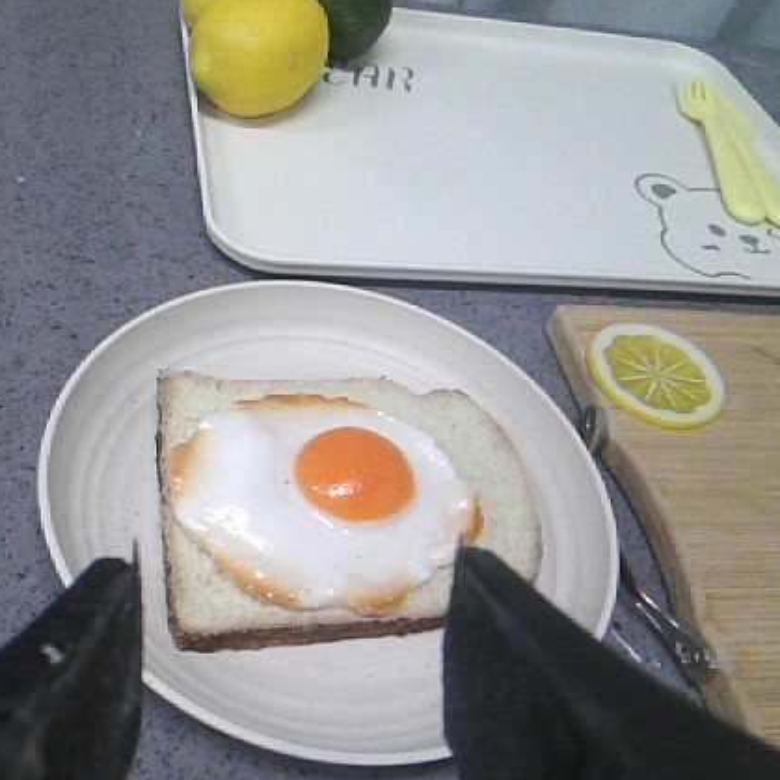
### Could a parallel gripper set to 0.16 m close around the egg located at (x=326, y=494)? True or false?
True

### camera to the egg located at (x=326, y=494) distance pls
About 0.309 m

